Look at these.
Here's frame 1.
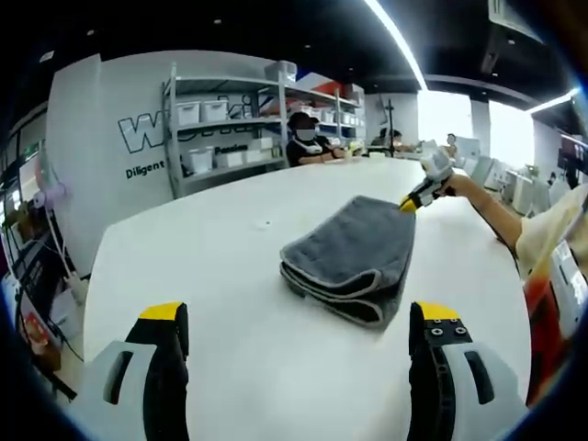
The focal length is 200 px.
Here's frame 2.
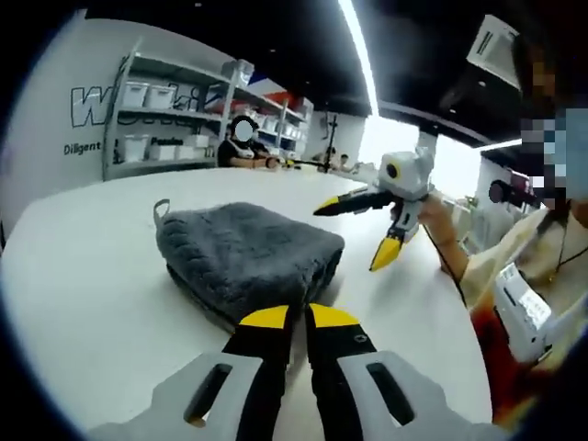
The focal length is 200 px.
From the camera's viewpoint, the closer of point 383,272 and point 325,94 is point 383,272.
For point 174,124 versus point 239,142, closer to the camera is point 239,142.
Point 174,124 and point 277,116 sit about 2.63 m from each other.
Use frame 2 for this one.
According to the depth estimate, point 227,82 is 2.02 m from the camera.
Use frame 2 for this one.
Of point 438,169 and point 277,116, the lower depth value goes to point 277,116.
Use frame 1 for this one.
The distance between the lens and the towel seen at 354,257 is 0.28 m.
